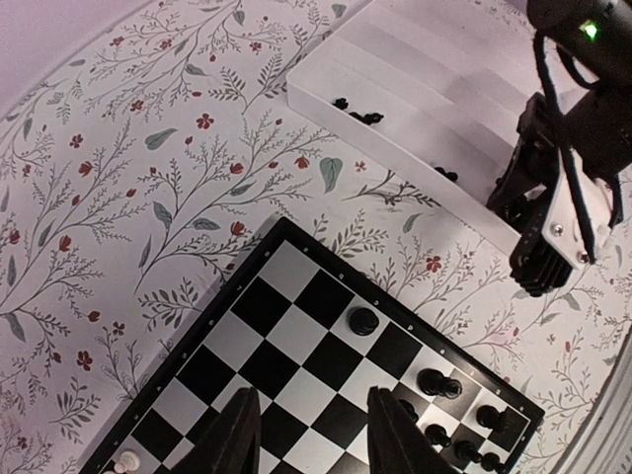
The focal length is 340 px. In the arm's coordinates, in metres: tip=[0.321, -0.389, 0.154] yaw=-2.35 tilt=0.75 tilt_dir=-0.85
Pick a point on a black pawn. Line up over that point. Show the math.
Black pawn: pixel (362, 320)
Going straight down, the gripper lands at: (302, 365)
Error right in the picture ~ 0.042 m
Error up in the picture ~ 0.032 m
Picture right, in the arm's axes = (cos(yaw), sin(yaw)) = (cos(-2.35), sin(-2.35)) = (-0.703, -0.711)
Picture up, in the arm's axes = (-sin(yaw), cos(yaw)) = (0.711, -0.703)
Move = error right * picture right + error up * picture up = 0.042 * (-0.703, -0.711) + 0.032 * (0.711, -0.703) = (-0.007, -0.052) m
Target = tip + move = (0.321, -0.389) + (-0.007, -0.052) = (0.314, -0.441) m
Length of the move = sqrt((-0.007)**2 + (-0.052)**2) = 0.052 m
Lined up to begin with (within 0.02 m)? 0.052 >= 0.02, so no
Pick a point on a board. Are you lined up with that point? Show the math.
Board: pixel (273, 335)
Going straight down, the gripper lands at: (302, 365)
Error right in the picture ~ -0.020 m
Error up in the picture ~ 0.021 m
Picture right, in the arm's axes = (cos(yaw), sin(yaw)) = (cos(-2.35), sin(-2.35)) = (-0.703, -0.711)
Picture up, in the arm's axes = (-sin(yaw), cos(yaw)) = (0.711, -0.703)
Move = error right * picture right + error up * picture up = -0.020 * (-0.703, -0.711) + 0.021 * (0.711, -0.703) = (0.029, -0.001) m
Target = tip + move = (0.321, -0.389) + (0.029, -0.001) = (0.350, -0.390) m
Length of the move = sqrt(0.029**2 + (-0.001)**2) = 0.029 m
Lined up (within 0.02 m)? 0.029 >= 0.02, so no
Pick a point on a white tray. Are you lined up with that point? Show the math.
White tray: pixel (450, 78)
Going straight down, the gripper lands at: (302, 365)
Error right in the picture ~ 0.157 m
Error up in the picture ~ 0.275 m
Picture right, in the arm's axes = (cos(yaw), sin(yaw)) = (cos(-2.35), sin(-2.35)) = (-0.703, -0.711)
Picture up, in the arm's axes = (-sin(yaw), cos(yaw)) = (0.711, -0.703)
Move = error right * picture right + error up * picture up = 0.157 * (-0.703, -0.711) + 0.275 * (0.711, -0.703) = (0.085, -0.305) m
Target = tip + move = (0.321, -0.389) + (0.085, -0.305) = (0.406, -0.694) m
Length of the move = sqrt(0.085**2 + (-0.305)**2) = 0.317 m
Lined up (within 0.02 m)? 0.317 >= 0.02, so no
